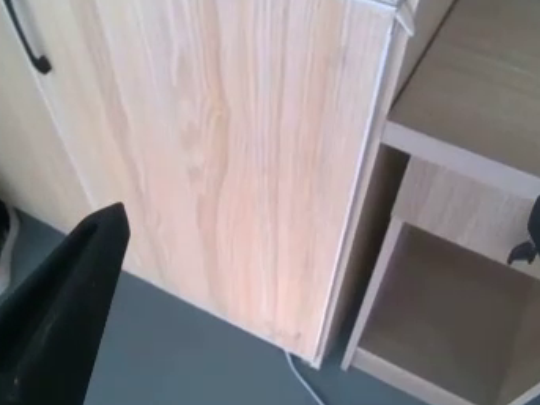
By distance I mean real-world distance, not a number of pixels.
How far from the point at (159,147) is the point at (22,103)?

22.8 cm

Give me the depth of the point at (159,147).

62.3 cm

Depth estimate for the point at (25,256), please.

115.2 cm

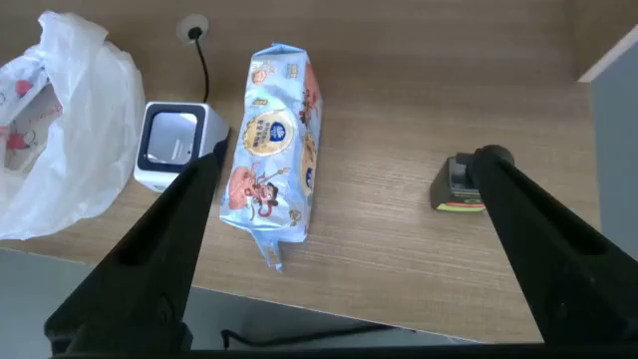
How far from the point at (382,295) is the point at (473,52)?

35.7 cm

Give me the depth of the point at (66,274).

119.2 cm

Depth estimate for the point at (498,307), please.

36.5 cm

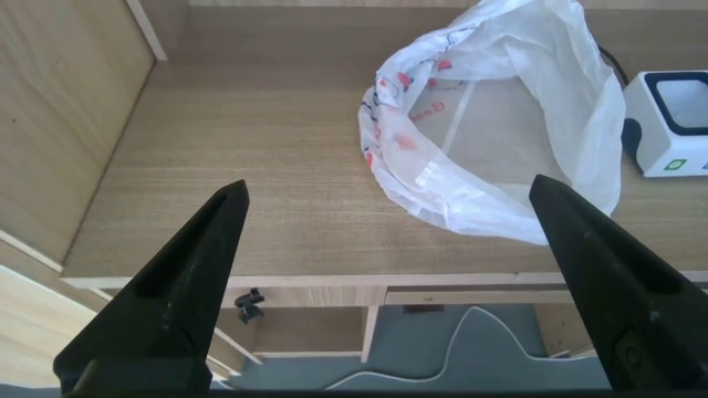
How far from the point at (669,131) is the point at (51,82)?

61.2 cm

Give me the depth of the point at (508,201).

29.5 cm

Depth estimate for the point at (672,305), please.

7.4 cm

